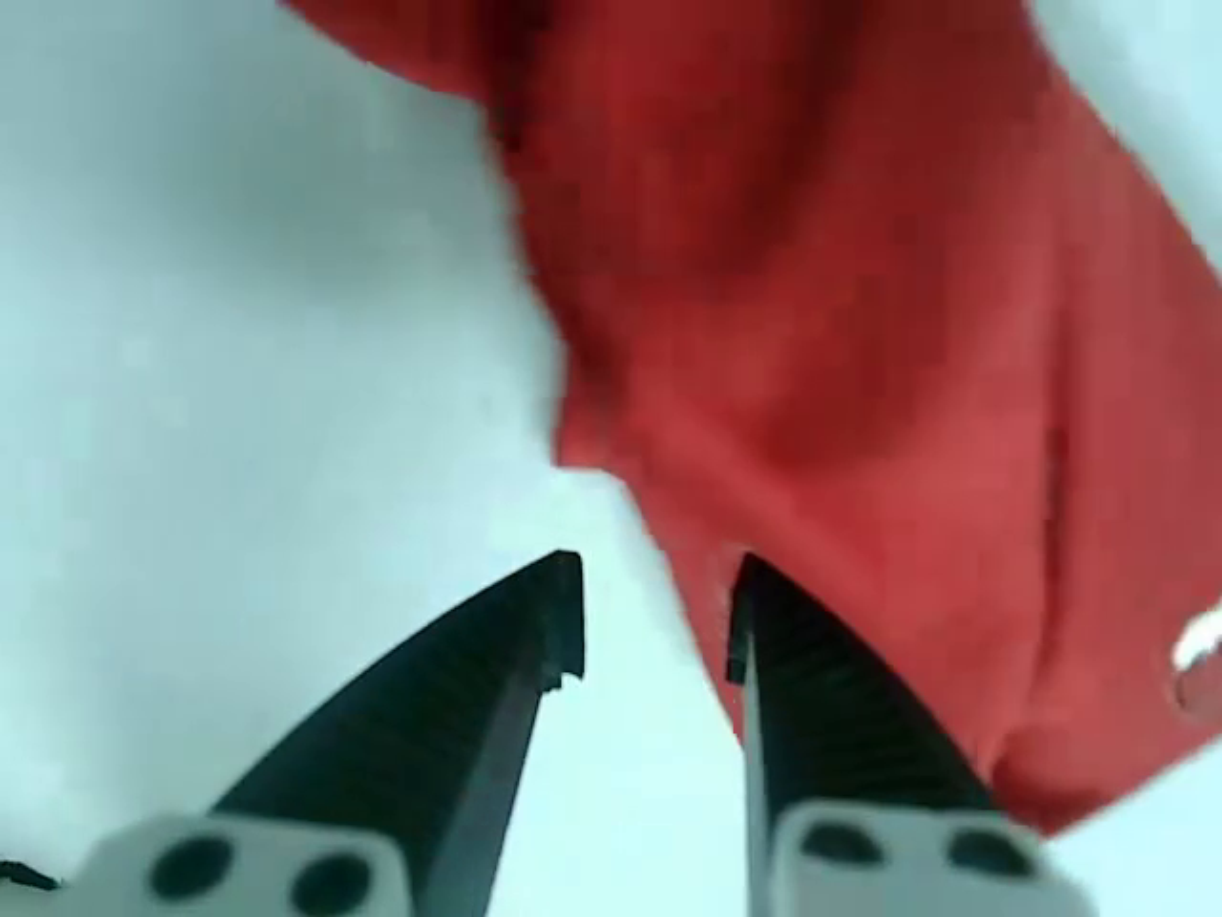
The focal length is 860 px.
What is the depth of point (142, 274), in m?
0.152
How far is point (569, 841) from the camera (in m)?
0.216
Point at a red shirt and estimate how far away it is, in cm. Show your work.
Pixel: (821, 287)
Endpoints: (589, 467), (1128, 150)
Apparent size = √((1128 - 589)² + (467 - 150)²) = 625 px
Physical size ≈ 10.6 cm
Distance = focal length · physical size / apparent size = 860 · 10.6 / 625 = 14.6 cm
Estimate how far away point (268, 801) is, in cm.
8.2
